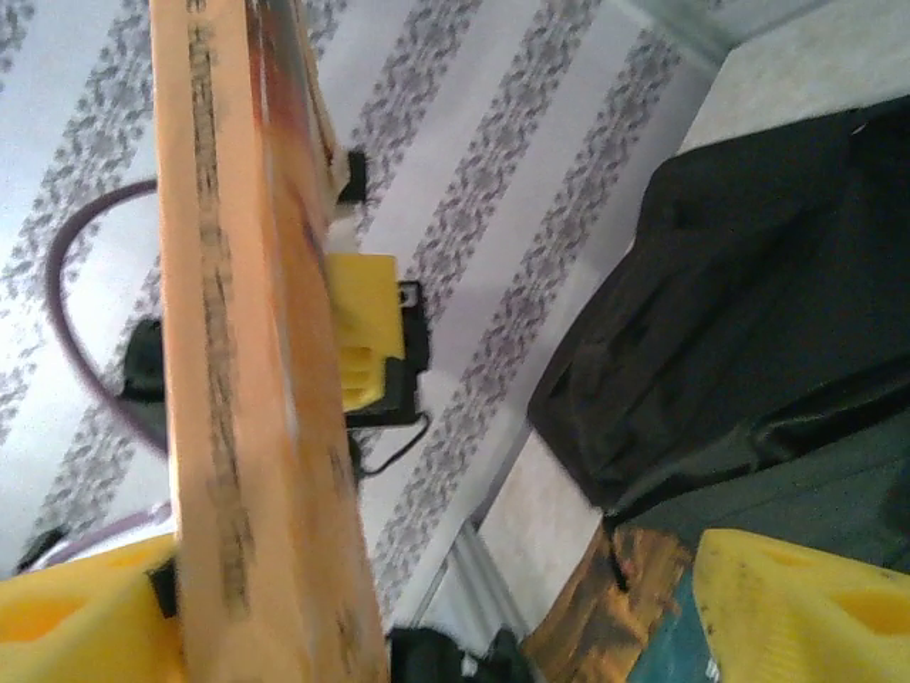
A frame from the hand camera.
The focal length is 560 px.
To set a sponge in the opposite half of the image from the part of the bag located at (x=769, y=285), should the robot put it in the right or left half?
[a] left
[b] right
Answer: [a]
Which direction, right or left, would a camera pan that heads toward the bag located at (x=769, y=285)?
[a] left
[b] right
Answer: [b]
